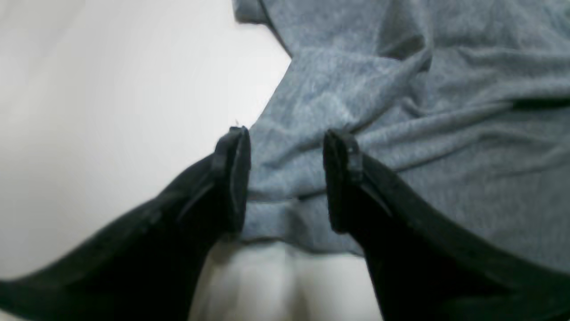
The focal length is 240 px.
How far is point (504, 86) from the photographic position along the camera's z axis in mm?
208

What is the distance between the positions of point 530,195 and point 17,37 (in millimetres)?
493

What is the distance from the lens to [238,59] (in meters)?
0.236

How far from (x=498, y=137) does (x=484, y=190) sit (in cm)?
4.8

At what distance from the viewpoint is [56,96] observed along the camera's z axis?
219 millimetres

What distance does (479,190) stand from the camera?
0.651 feet

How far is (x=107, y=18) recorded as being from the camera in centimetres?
24.0

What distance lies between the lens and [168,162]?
210 mm

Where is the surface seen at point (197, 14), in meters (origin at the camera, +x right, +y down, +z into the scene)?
(-0.095, -0.151, 0.245)

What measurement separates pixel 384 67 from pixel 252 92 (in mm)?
120

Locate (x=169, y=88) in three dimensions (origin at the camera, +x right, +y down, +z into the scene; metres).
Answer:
(-0.112, -0.069, 0.225)

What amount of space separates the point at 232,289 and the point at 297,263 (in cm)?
5.5

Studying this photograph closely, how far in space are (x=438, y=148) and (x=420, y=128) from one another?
23 mm

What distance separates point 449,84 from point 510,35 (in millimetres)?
75

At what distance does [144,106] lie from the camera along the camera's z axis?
0.723 ft

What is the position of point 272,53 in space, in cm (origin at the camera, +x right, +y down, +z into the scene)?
(-1.7, -10.8, 23.8)

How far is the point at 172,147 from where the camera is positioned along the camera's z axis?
213 mm

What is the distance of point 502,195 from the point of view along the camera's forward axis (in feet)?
0.647
